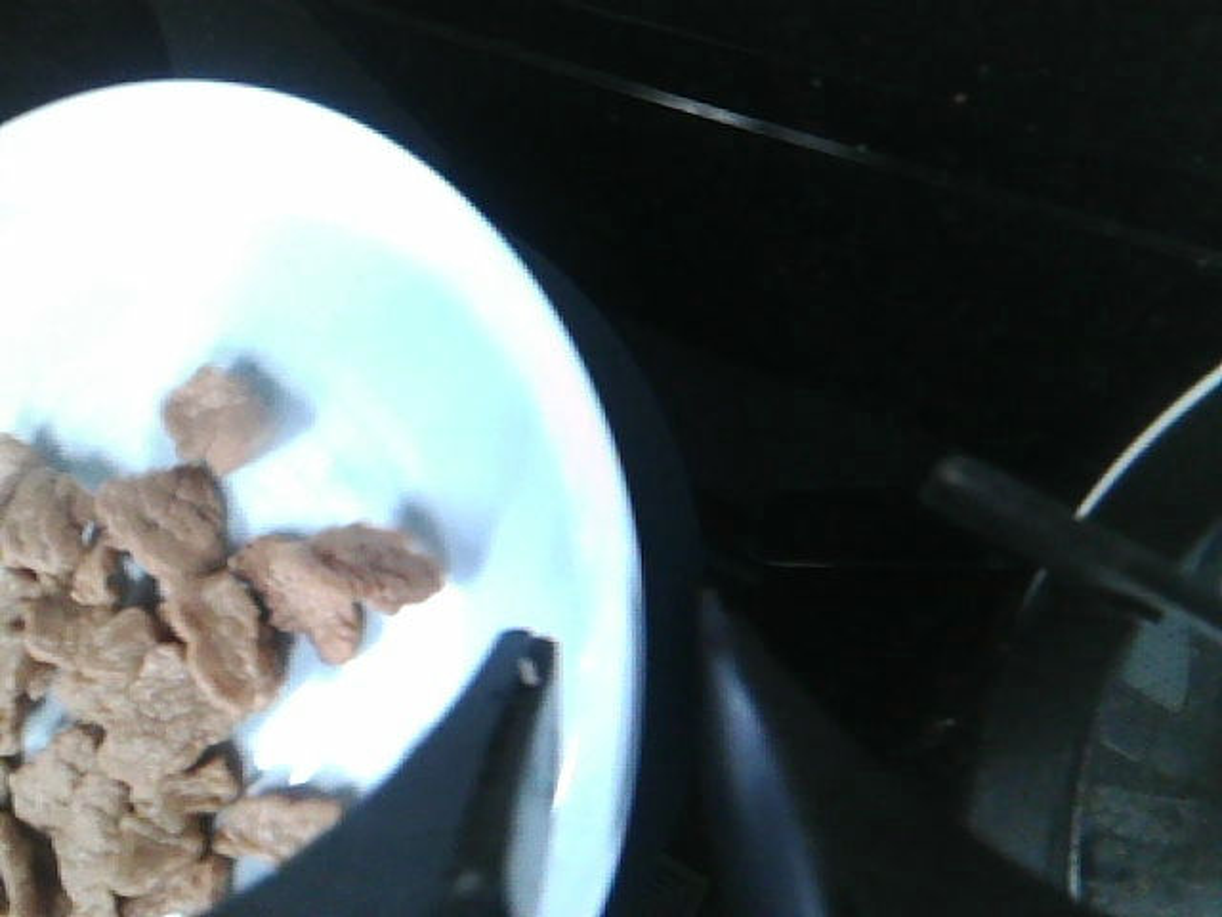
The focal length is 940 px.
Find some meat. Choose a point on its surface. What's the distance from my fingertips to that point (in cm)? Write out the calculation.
Where the fingertips would meet: at (629, 694), depth ≈ 11.7 cm
Meat: at (218, 421), depth ≈ 16.7 cm
Ahead = object depth - fingertip depth = 16.7 - 11.7 = 5.0 cm
Right of the fingertips ≈ -7.1 cm
Down from the fingertips ≈ -3.5 cm
Straight-line distance = √(ahead² + right² + down²) = √(5.0² + (-7.1)² + (-3.5)²) = 9.4 cm
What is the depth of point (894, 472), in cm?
14.4
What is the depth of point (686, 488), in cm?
15.2
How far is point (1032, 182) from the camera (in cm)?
14.4
